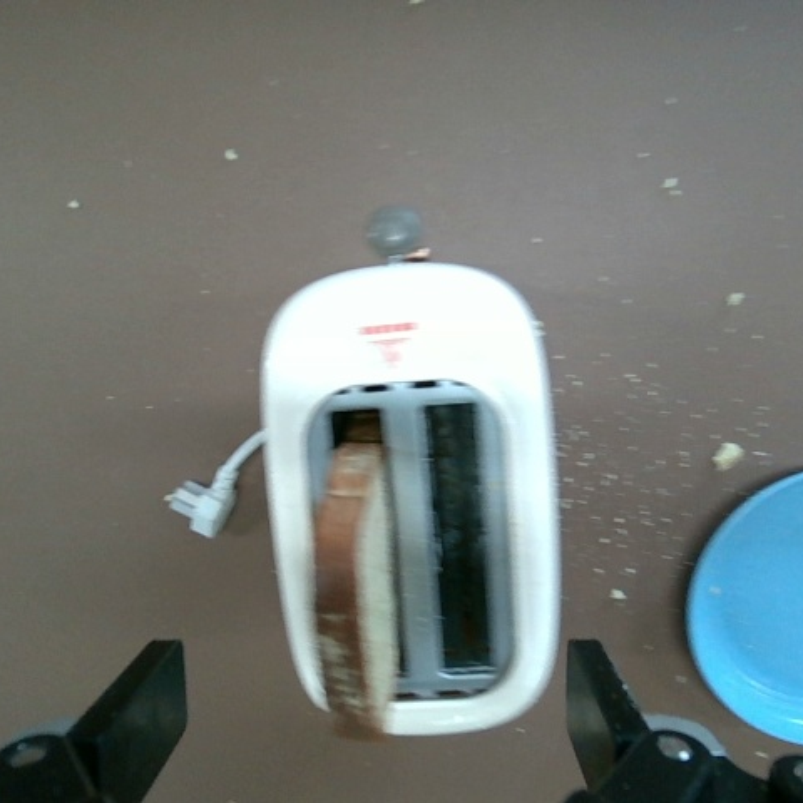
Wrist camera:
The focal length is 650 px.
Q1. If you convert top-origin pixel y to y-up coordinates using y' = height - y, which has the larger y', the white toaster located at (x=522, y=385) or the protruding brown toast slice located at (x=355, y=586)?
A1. The white toaster.

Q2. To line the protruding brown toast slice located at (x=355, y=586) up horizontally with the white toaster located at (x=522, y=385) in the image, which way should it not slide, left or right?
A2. Left.

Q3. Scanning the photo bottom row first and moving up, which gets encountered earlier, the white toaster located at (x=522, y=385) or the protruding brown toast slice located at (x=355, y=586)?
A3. The protruding brown toast slice.

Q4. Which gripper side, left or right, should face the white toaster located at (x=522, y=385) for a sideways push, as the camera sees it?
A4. Right.

